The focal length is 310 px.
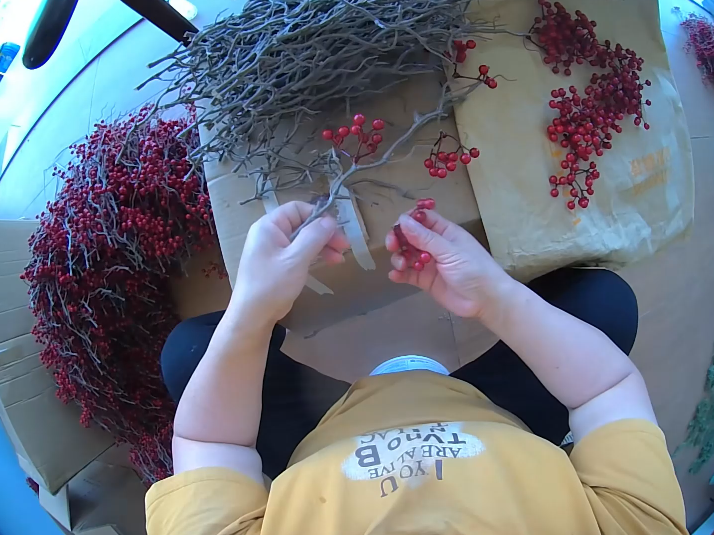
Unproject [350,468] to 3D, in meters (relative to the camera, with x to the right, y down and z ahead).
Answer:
(-0.009, 0.183, 0.235)

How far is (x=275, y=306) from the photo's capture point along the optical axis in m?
0.252

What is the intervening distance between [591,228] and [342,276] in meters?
0.405

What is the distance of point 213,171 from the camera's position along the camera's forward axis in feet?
1.182

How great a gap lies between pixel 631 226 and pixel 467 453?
0.426 meters

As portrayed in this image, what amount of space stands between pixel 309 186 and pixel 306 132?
6.5 cm

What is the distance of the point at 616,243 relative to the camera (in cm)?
33.2

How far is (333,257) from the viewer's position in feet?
0.957

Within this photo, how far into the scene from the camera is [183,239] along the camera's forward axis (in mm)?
652

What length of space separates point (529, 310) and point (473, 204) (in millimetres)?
143

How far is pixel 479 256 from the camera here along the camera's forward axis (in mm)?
270

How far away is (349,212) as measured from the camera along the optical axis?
1.150 ft

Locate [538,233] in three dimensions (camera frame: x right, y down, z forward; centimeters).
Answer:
(22.3, -4.0, 32.7)

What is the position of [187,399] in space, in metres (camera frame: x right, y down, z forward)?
(-0.186, 0.144, 0.274)

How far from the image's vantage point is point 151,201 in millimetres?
559

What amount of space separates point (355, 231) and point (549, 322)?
0.772 ft

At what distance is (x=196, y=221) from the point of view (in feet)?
2.065

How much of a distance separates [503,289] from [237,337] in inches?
9.68
